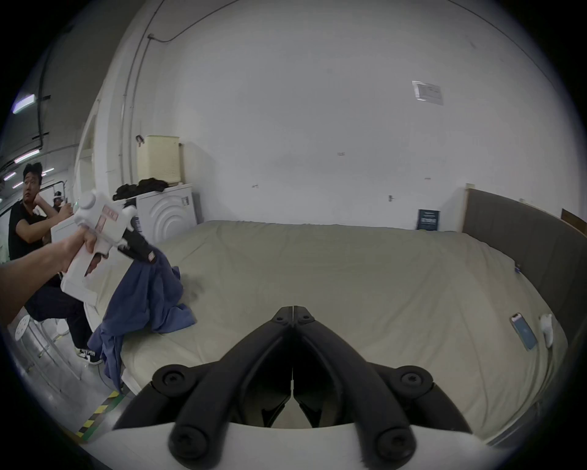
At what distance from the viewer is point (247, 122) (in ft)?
3.666

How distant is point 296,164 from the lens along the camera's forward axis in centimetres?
113.3

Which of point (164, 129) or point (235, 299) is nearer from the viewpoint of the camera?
point (235, 299)

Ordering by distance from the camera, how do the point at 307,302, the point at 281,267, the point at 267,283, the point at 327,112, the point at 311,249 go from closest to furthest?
the point at 307,302, the point at 267,283, the point at 281,267, the point at 311,249, the point at 327,112

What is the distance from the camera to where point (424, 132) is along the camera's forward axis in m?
0.792

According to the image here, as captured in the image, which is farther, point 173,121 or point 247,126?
point 173,121

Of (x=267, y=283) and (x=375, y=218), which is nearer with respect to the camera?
(x=267, y=283)

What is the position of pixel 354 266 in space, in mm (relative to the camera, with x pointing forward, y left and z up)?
(595, -220, -111)

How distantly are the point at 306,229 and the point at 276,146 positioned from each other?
2.075 ft

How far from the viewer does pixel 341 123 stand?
3.119ft

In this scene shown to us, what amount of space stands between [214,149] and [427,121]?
5.408 feet

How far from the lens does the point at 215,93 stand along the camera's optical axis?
3.565 ft

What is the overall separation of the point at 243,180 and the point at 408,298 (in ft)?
4.250

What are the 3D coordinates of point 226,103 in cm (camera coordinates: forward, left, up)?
(110.1, 56.0, 109.4)

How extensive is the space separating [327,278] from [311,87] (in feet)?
3.966

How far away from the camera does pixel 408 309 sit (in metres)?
0.362

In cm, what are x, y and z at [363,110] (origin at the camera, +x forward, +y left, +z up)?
(87.2, -45.3, 80.6)

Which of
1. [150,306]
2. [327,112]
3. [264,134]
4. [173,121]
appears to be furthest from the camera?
[173,121]

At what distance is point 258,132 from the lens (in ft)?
3.695

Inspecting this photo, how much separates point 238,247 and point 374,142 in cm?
102.2

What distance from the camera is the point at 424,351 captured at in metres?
0.242

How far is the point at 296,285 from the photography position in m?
0.513

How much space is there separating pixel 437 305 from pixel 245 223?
1171mm
